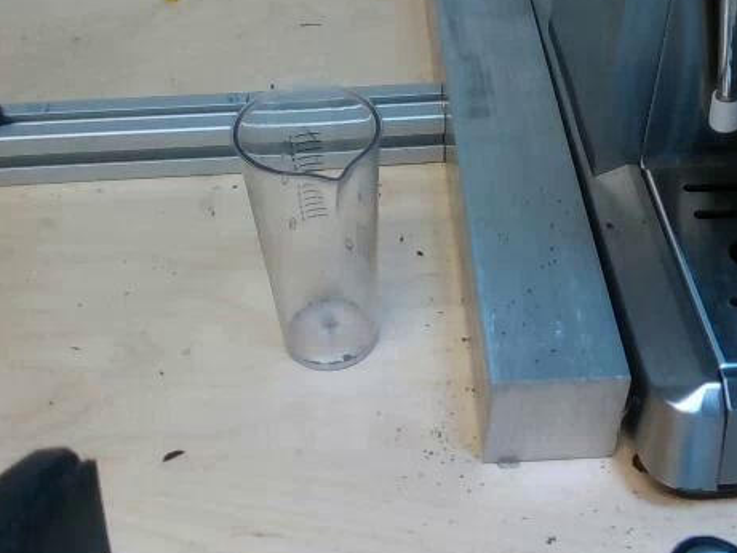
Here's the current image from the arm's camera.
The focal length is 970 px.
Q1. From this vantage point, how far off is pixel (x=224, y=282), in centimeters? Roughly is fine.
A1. Around 44 cm

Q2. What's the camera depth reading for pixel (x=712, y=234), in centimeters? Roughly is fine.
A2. Around 37 cm

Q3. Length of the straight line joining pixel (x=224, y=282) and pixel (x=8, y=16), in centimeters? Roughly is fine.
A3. Around 27 cm

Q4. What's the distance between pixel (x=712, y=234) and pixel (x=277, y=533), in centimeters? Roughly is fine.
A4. Around 20 cm

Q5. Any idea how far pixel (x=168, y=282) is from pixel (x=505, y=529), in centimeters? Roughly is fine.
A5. Around 19 cm

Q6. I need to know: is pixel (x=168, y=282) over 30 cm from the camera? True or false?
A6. True

